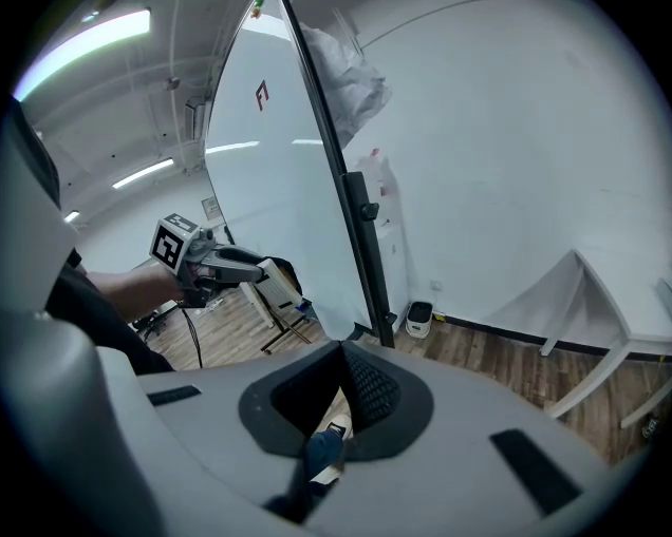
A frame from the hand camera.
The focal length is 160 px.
Input: distance from camera to the surface at (x=424, y=139)?
Output: 69.7 cm.
Input: From the camera, how far is the eraser at (x=274, y=282)?
Output: 27.1 cm.
Input: Of the two, the surface at (x=277, y=243) and the surface at (x=420, y=332), which one is farther back?
Output: The surface at (x=420, y=332).
Input: Roughly how much farther back than the surface at (x=355, y=188) is the surface at (x=279, y=167)?
Output: 9.6 cm.
Input: depth from camera for the surface at (x=351, y=156)
Output: 102.3 cm.
